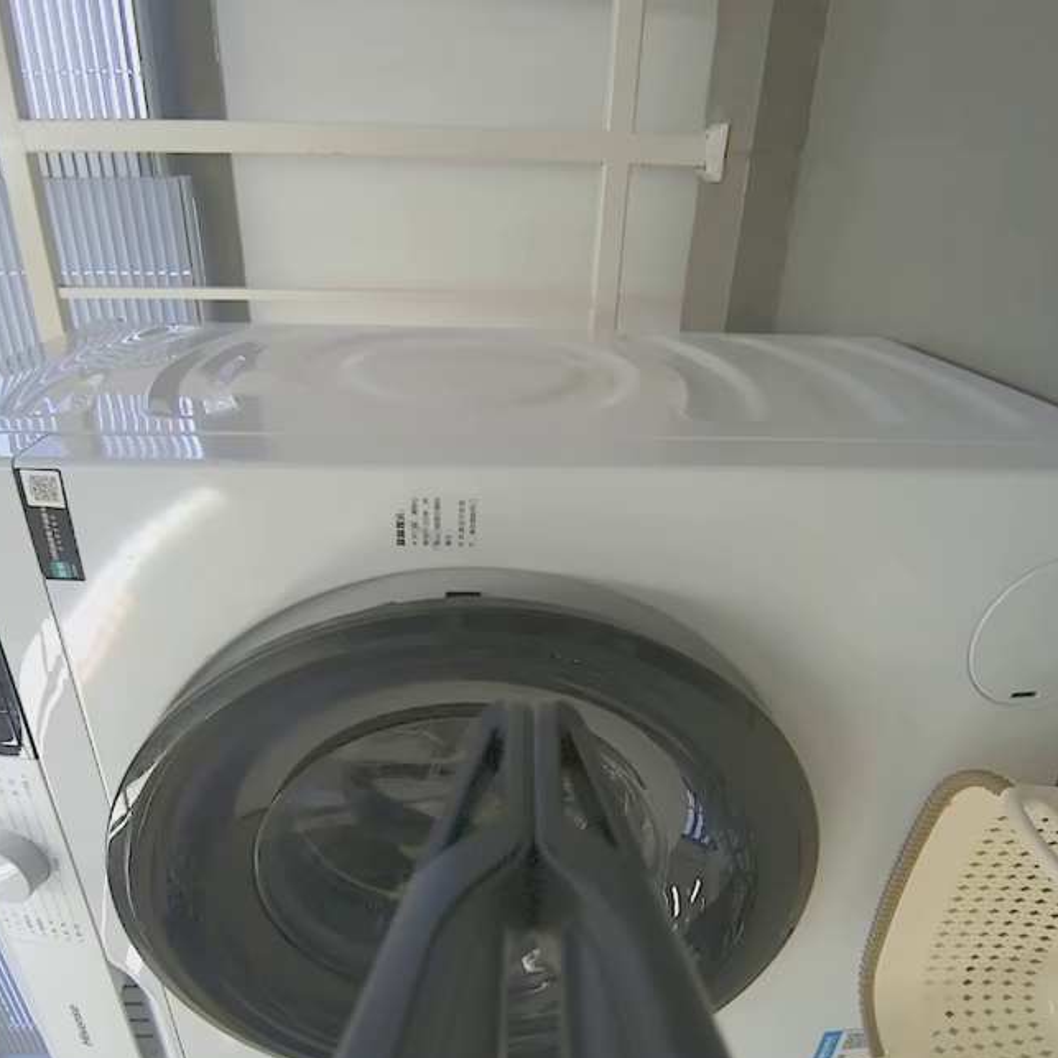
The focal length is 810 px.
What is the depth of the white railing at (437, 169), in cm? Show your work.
True span ≈ 81.4 cm
Opposite edges: (0, 169), (723, 169)
Span in pixels = 723 - 0 = 723 px
Depth = focal length * true span / span in pixels = 810 * 81.4 / 723 = 91.2 cm
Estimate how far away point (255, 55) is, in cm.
92.0
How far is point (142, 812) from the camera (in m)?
0.490
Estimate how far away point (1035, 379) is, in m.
0.571
